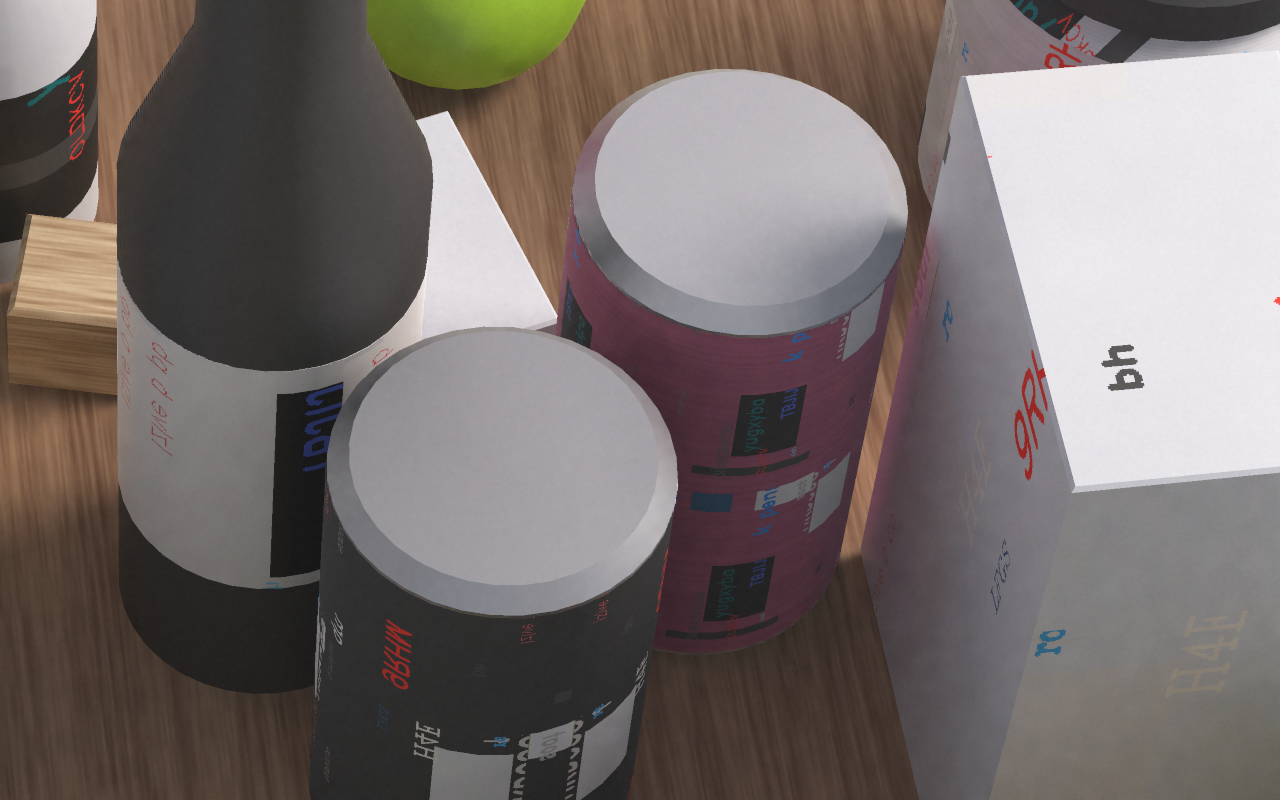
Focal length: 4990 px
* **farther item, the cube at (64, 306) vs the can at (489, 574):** The cube.
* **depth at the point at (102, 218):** 111 cm.
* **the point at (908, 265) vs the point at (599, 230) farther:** The point at (908, 265).
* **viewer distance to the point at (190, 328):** 94 cm.
